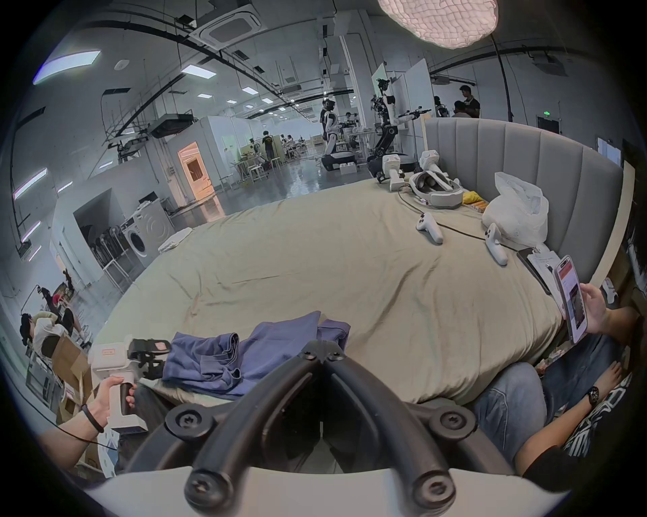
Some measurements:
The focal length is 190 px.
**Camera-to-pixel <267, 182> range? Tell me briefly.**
Pixel <267, 182> sits about 467.0 cm away.

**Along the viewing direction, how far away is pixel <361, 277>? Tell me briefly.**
I'd say 45.6 cm.

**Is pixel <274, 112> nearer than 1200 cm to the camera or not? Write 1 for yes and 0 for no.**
1

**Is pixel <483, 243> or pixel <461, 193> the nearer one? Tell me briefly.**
Pixel <483, 243>, I think.

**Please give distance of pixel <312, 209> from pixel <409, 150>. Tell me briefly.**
Straight line: 349.8 cm.

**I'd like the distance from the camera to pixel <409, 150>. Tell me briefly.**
Maybe 320.8 cm.

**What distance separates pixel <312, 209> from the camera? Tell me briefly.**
Estimated at 89.8 cm.

